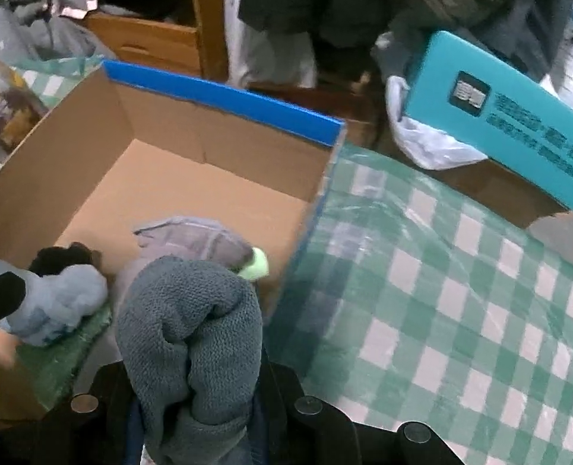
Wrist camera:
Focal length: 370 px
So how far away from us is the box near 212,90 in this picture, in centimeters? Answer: 26.2 centimeters
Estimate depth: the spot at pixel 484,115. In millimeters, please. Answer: 435 millimeters
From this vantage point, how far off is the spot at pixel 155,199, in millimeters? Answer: 336 millimeters
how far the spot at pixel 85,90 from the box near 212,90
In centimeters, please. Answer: 11.9 centimeters
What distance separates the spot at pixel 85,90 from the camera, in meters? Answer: 0.270 meters
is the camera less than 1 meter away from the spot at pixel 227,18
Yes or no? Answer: yes
